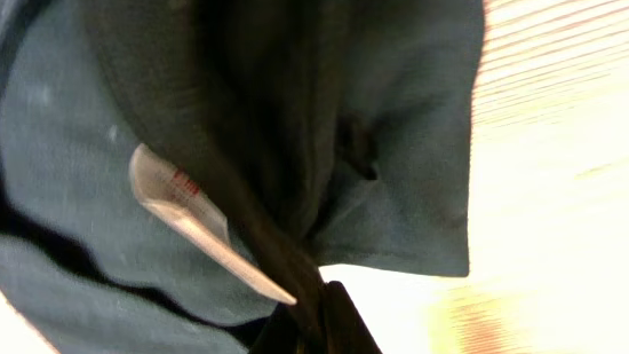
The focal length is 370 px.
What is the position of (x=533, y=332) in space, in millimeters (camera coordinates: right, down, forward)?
(146, 103, 248)

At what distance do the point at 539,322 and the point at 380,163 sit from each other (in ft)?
0.562

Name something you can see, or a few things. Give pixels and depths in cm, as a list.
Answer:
- T-shirt (295, 96): 14.5 cm

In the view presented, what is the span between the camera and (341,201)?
0.556ft

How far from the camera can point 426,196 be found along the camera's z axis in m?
0.176

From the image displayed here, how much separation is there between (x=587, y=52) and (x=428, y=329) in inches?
7.33

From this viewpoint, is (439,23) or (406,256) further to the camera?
(406,256)

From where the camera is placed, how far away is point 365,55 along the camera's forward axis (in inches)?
5.53

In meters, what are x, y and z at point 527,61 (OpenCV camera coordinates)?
(0.087, -0.047, 0.149)

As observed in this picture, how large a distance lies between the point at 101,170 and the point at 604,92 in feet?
0.711

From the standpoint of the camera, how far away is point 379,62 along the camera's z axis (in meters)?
0.143

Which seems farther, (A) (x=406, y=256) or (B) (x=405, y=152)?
(A) (x=406, y=256)

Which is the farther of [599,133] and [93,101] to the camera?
[599,133]

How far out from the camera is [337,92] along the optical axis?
0.147m

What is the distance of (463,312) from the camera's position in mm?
238

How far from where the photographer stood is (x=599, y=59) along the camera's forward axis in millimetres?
148

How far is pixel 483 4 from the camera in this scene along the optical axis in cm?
13.6
